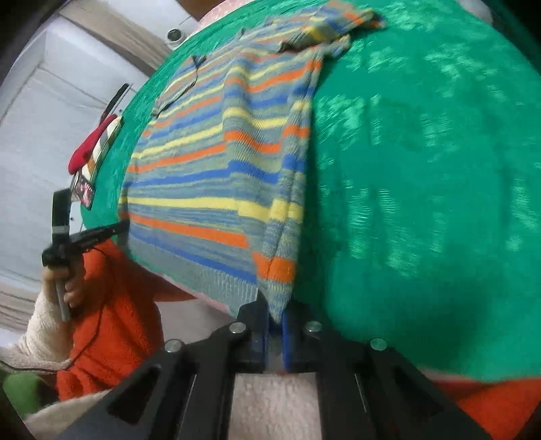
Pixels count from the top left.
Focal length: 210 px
<question>For this image, determine the depth of point (385, 214).</question>
<answer>11.5 cm</answer>
<question>Using depth, how far is point (255, 359) from the green cloth at (423, 203)?</question>
<answer>12.5 cm</answer>
<question>I want to know how far the green cloth at (423, 203) is from the camera.</question>
<answer>10.4 cm</answer>
<question>distance from point (336, 352) to point (379, 118)?</question>
<answer>15.9 cm</answer>
<question>What's the depth of point (421, 209) in this frame?</question>
<answer>10.5 cm</answer>
<question>Which lies at the greater depth: point (379, 118) or point (336, 352)?</question>
<answer>point (379, 118)</answer>
<question>what depth is point (220, 354) at</question>
<answer>6.5 cm</answer>
